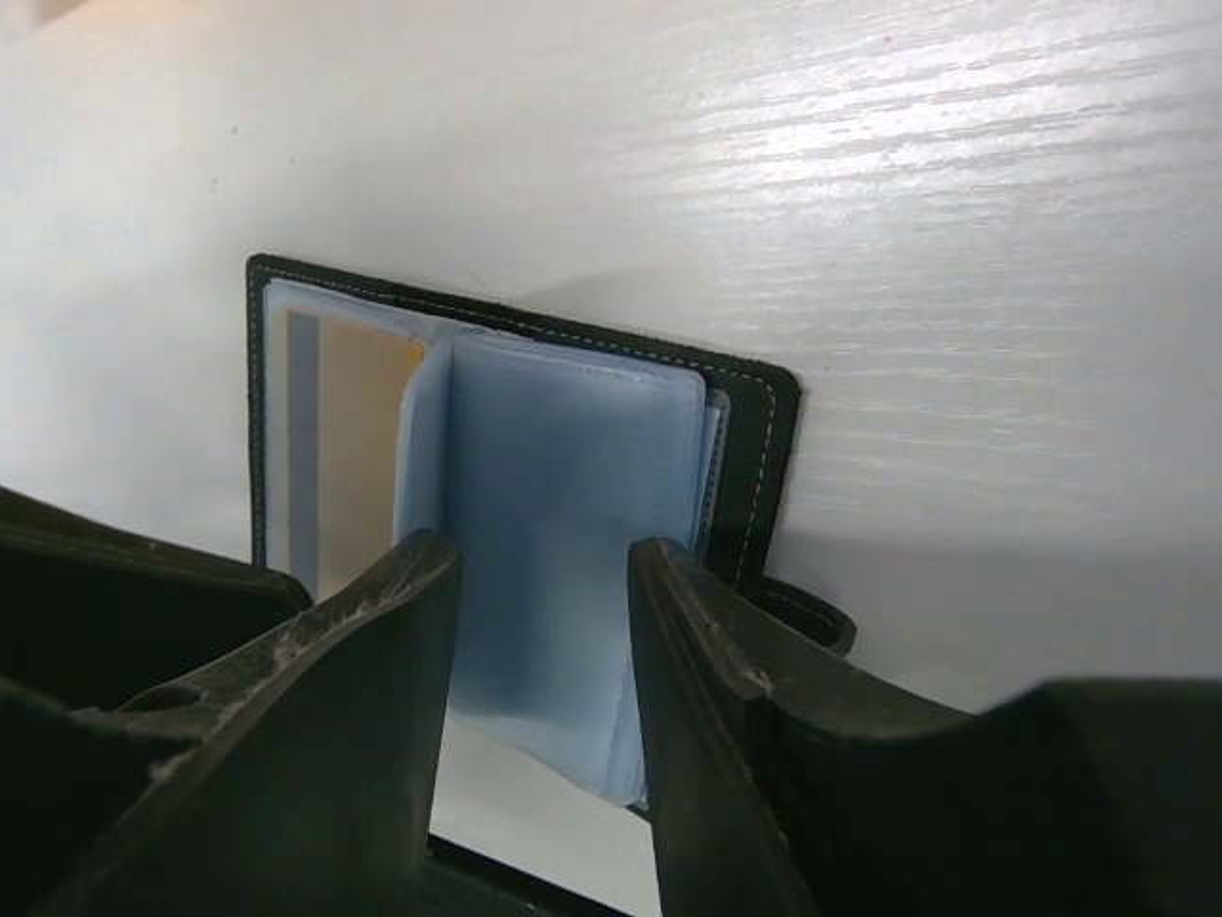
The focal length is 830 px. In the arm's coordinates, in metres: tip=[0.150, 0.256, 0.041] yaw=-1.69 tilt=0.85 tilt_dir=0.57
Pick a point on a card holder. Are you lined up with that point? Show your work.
Card holder: at (587, 440)
Going straight down, the gripper lands at: (615, 519)
Error right in the picture ≈ -0.008 m
Error up in the picture ≈ 0.015 m
Picture right, in the arm's axes = (cos(yaw), sin(yaw)) = (cos(-1.69), sin(-1.69)) = (-0.119, -0.993)
Picture up, in the arm's axes = (-sin(yaw), cos(yaw)) = (0.993, -0.119)
Move = error right × picture right + error up × picture up = -0.008 × (-0.119, -0.993) + 0.015 × (0.993, -0.119) = (0.016, 0.006) m
Target = tip + move = (0.150, 0.256) + (0.016, 0.006) = (0.166, 0.262) m
Distance to move = √(0.016² + 0.006²) = 0.017 m
Lined up (within 0.02 m)? 0.017 < 0.02, so yes
